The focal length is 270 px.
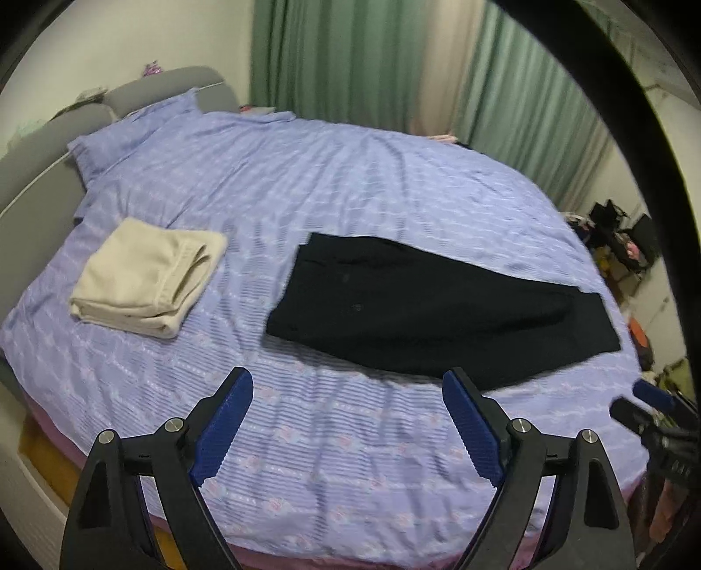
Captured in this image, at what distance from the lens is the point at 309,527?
221 mm

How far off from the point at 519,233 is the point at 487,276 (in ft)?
1.062

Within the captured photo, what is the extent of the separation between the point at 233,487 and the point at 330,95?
7.671 feet

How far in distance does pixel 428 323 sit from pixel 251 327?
0.269 m

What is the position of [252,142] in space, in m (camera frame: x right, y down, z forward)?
(-0.344, -0.566, 0.820)

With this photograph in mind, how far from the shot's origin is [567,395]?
345 millimetres

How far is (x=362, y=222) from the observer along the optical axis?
0.568 meters

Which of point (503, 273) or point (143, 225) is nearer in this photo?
point (143, 225)

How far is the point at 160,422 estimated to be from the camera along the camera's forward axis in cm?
26.5

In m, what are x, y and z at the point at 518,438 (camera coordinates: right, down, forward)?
(0.052, 0.042, 0.061)

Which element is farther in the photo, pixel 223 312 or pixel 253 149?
pixel 253 149

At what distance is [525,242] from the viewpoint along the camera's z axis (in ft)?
2.118

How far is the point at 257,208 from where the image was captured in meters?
0.565

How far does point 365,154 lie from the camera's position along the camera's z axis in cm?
86.9

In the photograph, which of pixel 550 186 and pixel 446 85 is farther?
pixel 550 186

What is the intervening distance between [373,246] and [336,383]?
27.3 cm

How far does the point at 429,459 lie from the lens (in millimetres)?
286

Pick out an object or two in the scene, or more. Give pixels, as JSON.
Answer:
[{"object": "grey padded headboard", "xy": [40, 144]}]
